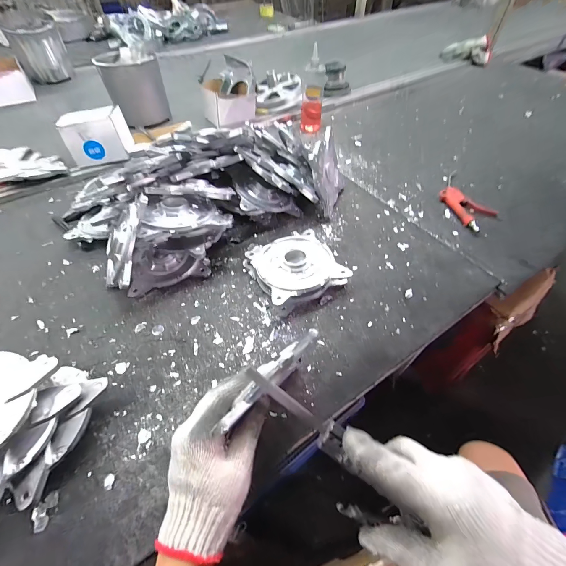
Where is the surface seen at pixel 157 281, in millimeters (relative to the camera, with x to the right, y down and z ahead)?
(-227, -2, 530)

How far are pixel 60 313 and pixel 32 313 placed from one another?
46 millimetres

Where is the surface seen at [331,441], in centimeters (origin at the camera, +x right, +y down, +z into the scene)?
(4.3, 14.2, 26.2)

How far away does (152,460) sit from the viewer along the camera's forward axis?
0.366 metres

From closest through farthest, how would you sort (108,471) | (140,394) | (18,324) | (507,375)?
(108,471) → (140,394) → (18,324) → (507,375)

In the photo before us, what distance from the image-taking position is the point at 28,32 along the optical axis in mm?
942

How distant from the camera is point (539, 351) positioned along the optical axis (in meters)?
1.053

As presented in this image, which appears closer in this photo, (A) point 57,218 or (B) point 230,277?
(B) point 230,277

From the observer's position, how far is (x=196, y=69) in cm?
121.8

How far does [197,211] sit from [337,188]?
13.13 inches

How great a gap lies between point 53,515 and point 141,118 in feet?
3.057

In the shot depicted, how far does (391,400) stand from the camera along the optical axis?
1.018 meters

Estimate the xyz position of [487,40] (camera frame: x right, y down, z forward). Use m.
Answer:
(0.729, -0.865, 1.042)

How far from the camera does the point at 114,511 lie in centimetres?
33.5

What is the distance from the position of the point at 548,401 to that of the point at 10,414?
1510 mm

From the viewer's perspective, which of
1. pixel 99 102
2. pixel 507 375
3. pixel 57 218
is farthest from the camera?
pixel 507 375

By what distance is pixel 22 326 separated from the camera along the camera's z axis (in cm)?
47.7

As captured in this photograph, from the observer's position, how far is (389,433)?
3.266ft

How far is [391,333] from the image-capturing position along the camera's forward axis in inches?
18.81

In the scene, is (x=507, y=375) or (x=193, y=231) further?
(x=507, y=375)

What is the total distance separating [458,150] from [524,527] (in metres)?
0.818

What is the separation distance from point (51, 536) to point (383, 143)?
1.007 metres

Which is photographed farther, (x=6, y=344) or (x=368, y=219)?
(x=368, y=219)
